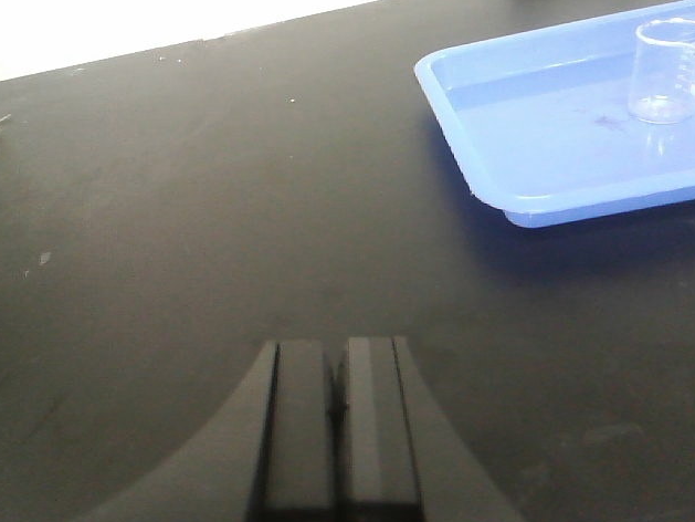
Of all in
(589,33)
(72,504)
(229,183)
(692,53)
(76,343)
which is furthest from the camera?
(589,33)

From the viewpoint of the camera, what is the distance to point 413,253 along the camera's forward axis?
1.066 feet

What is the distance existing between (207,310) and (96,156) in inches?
11.11

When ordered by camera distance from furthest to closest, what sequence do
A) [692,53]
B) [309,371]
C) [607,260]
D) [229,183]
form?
[229,183], [692,53], [607,260], [309,371]

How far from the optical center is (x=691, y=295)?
26.7 centimetres

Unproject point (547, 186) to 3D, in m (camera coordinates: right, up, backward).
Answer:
(0.129, 0.048, -0.351)

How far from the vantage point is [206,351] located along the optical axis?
294 millimetres

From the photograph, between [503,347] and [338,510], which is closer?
[338,510]

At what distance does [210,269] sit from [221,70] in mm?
382

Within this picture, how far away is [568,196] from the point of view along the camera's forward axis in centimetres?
29.4

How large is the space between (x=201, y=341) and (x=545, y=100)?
325 mm

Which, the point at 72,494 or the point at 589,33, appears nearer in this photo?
the point at 72,494

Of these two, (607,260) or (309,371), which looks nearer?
(309,371)

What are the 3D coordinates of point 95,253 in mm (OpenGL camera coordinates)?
(-180, 5, -386)

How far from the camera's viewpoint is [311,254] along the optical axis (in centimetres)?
34.1

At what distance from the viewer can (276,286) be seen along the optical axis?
0.324 meters

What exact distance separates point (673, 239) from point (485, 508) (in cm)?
28.1

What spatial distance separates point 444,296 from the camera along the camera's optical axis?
0.962 feet

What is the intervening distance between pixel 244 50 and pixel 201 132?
22.5cm

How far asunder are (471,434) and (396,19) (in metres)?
0.578

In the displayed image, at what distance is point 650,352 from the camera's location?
24.7 centimetres

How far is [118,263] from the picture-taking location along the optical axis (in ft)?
1.217

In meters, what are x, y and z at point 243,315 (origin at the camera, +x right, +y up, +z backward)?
(-0.059, -0.031, -0.310)
